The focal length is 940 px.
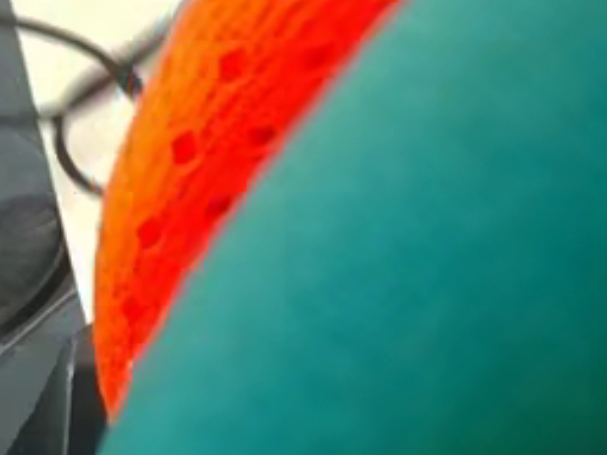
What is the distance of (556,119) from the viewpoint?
0.05 m

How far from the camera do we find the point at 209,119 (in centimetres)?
6.7

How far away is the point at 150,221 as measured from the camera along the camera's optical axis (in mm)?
69

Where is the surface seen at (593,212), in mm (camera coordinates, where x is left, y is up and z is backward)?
(-14, 1, -49)

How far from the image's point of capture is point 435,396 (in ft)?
0.17

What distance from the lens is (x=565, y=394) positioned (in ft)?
0.17

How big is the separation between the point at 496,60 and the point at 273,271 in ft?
0.05

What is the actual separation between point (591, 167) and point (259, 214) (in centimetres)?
1.7

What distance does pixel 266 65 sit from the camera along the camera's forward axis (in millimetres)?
66

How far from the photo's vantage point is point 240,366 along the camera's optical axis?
53 mm

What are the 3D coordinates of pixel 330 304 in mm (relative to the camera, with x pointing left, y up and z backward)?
(-1, -4, -51)

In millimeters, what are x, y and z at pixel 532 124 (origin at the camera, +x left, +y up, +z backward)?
(-11, 5, -50)

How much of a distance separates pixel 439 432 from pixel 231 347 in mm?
12

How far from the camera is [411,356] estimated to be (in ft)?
0.17

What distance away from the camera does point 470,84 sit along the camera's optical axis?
1.98 inches
